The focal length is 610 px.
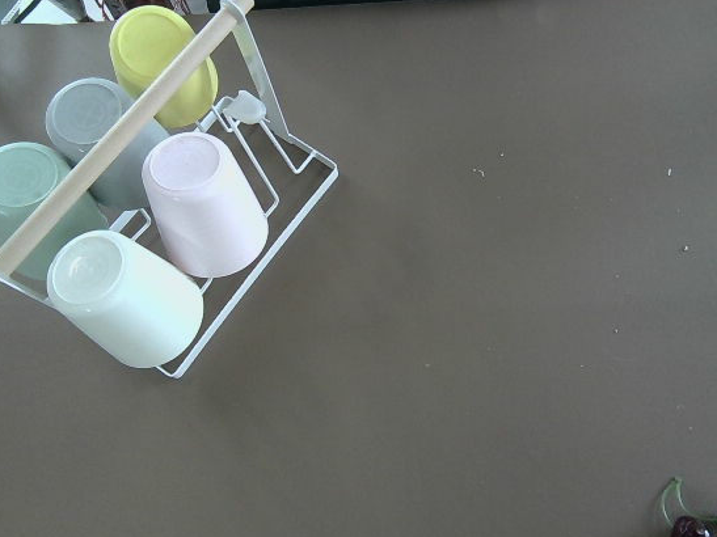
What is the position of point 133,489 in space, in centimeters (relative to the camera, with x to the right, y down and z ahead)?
(-17.5, 17.2, 47.9)

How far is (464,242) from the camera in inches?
20.56

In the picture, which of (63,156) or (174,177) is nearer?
(174,177)

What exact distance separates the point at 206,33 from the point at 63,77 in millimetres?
280

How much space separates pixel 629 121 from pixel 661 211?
9.0cm

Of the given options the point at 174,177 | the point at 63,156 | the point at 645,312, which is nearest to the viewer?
the point at 174,177

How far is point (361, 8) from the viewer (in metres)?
0.601

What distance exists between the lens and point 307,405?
49.0 cm

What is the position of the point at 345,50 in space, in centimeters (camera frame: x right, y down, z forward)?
(-1.3, -21.1, 58.7)

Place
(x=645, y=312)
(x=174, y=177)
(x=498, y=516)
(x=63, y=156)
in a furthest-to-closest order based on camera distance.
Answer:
1. (x=645, y=312)
2. (x=498, y=516)
3. (x=63, y=156)
4. (x=174, y=177)

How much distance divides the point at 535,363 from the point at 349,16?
37.5cm

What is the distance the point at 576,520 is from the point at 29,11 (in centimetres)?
72.1

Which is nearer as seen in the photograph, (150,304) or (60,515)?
(150,304)

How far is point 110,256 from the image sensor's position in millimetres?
364

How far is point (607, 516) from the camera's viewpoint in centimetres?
45.1

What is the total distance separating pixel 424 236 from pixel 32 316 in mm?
342

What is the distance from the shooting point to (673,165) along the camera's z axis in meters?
0.532

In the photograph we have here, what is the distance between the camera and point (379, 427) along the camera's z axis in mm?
481

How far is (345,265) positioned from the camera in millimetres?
523

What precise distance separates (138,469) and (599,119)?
1.621ft

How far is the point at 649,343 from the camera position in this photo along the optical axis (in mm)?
487

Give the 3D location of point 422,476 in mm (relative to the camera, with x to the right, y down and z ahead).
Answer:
(49, 159, 468)

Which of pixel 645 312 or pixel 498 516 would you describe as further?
pixel 645 312
